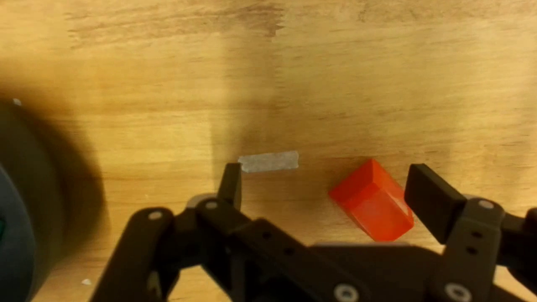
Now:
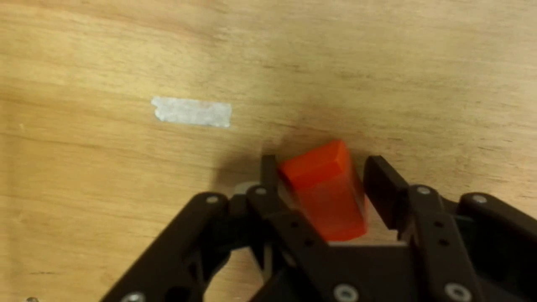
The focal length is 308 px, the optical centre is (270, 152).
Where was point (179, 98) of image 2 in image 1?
[258, 154]
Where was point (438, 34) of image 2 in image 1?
[450, 67]
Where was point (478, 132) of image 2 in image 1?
[499, 134]
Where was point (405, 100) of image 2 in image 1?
[433, 121]
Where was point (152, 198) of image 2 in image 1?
hidden
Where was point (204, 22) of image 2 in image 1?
[268, 97]
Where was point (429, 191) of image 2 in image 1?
on the gripper
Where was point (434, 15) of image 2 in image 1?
[444, 54]
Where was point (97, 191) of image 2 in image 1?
hidden
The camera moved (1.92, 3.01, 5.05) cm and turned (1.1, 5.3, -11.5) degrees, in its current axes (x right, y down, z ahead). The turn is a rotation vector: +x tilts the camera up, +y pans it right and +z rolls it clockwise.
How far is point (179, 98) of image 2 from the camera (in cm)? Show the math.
Same point in image 1: (258, 154)
Lens distortion: small
Corrected for the turn = (258, 154) rotated by (-1.1, -5.3, 11.5) degrees = (229, 155)
Shift in y = 155 - 98 = 57 px
Pixels from centre = 155 - 152 = 3 px
Depth = (focal length · move down - pixels from centre · move ahead) / shift = (308 · 3.01 - 3 · 5.05) / 57 = (927.08 - 15.15) / 57 = 911.93 / 57 = 16.0 cm
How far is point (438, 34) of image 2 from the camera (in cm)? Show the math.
Same point in image 1: (450, 67)
Lens distortion: small
Corrected for the turn = (450, 67) rotated by (-1.1, -5.3, 11.5) degrees = (425, 110)
Shift in y = 110 - 34 = 76 px
Pixels from centre = 110 - 152 = -42 px
Depth = (focal length · move down - pixels from centre · move ahead) / shift = (308 · 3.01 - (-42) · 5.05) / 76 = (927.08 - (-212.1)) / 76 = 1139.18 / 76 = 15.0 cm
